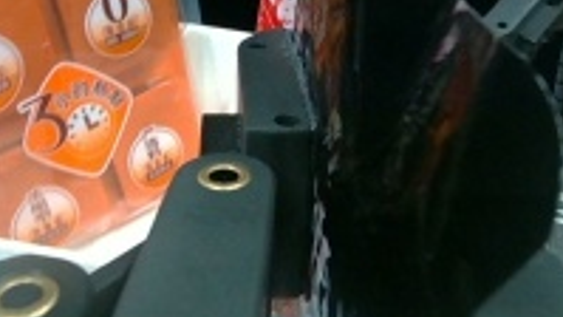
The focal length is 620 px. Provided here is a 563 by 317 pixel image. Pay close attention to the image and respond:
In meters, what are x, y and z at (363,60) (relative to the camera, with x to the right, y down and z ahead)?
(0.010, -0.012, 0.073)

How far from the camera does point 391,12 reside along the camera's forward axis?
6.7 cm

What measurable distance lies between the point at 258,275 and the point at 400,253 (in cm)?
1.8

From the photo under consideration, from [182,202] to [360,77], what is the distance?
0.087 ft

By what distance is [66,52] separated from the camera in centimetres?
28.2

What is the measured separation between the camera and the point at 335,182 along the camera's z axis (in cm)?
8.3

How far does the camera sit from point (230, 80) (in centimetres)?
36.0

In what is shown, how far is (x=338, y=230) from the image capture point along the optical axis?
8.4cm

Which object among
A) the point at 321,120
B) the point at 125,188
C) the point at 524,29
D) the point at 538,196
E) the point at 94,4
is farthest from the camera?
the point at 125,188

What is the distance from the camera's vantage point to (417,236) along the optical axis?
68 mm

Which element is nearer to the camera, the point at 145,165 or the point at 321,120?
the point at 321,120

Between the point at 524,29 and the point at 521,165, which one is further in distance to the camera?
the point at 524,29

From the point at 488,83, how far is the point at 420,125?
0.011 metres

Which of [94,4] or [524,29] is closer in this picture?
[524,29]

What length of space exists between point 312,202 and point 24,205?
235mm

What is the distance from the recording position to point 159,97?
327mm

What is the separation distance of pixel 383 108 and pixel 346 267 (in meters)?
0.024

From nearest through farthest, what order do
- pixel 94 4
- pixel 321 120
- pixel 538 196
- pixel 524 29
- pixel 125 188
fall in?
1. pixel 538 196
2. pixel 321 120
3. pixel 524 29
4. pixel 94 4
5. pixel 125 188

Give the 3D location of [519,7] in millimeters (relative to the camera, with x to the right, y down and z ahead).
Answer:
(71, -46, 185)

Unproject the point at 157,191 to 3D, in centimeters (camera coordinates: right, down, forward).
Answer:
(-7.0, 1.8, 34.2)

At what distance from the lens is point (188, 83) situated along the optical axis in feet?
1.123

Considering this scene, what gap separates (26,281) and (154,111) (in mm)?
268

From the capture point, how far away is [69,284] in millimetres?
64
